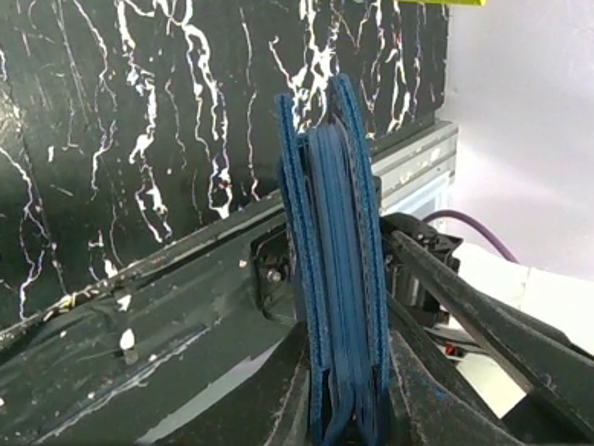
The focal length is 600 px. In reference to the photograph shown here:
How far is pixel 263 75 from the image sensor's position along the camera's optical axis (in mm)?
476

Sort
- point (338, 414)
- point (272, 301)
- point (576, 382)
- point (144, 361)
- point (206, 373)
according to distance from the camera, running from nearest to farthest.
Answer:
point (338, 414) → point (576, 382) → point (144, 361) → point (206, 373) → point (272, 301)

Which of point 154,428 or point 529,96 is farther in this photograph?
point 529,96

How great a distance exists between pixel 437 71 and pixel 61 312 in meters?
0.51

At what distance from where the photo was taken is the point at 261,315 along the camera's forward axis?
0.55 metres

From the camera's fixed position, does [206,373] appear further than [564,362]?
Yes

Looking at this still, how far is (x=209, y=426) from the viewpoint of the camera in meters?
0.08

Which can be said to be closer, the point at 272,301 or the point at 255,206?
the point at 255,206

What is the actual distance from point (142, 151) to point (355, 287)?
0.32 metres

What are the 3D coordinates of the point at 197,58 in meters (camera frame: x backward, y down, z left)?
(-0.421, -0.110, 0.066)

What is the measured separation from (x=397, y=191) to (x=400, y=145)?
0.05 m

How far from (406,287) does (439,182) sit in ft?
1.14

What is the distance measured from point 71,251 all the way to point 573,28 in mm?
550

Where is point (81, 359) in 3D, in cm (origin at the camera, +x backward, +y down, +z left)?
(-40.6, 9.1, 14.2)

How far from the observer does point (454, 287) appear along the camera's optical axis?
16.2cm

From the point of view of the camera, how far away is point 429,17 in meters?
0.66

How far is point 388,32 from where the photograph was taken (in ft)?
1.97

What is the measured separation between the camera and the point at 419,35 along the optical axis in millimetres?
651

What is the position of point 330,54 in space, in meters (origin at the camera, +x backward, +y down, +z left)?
(-0.536, -0.147, -0.031)

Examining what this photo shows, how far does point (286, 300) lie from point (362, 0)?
0.928ft

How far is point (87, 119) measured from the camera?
368 mm

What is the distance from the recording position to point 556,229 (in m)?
0.73

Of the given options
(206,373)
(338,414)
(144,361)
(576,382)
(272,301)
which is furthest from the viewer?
(272,301)
